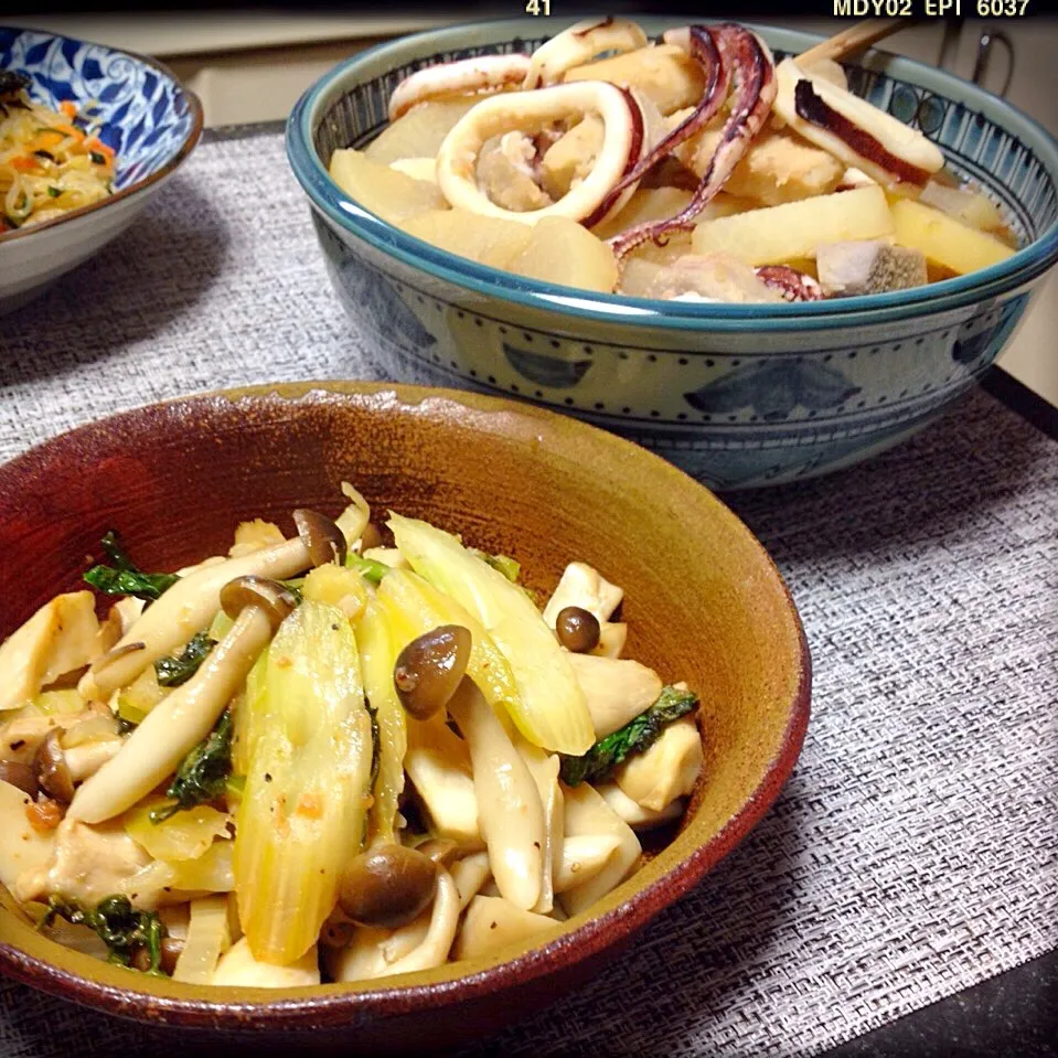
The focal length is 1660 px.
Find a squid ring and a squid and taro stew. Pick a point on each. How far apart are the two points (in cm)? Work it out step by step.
Squid ring: at (534, 118), depth ≈ 42.7 cm
Squid and taro stew: at (672, 172), depth ≈ 43.2 cm
Gap across the image ≈ 3.8 cm
Depth gap = 43.2 - 42.7 = 0.5 cm
Straight-line distance = √(gap across the image² + depth gap²) = √(3.8² + 0.5²) = 3.8 cm
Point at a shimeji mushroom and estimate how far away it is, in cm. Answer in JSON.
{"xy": [489, 760], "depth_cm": 30.6}
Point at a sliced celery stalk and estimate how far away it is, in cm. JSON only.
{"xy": [301, 782], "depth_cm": 29.4}
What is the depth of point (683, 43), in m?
0.444
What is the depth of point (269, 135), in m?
0.607
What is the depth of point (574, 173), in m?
0.415
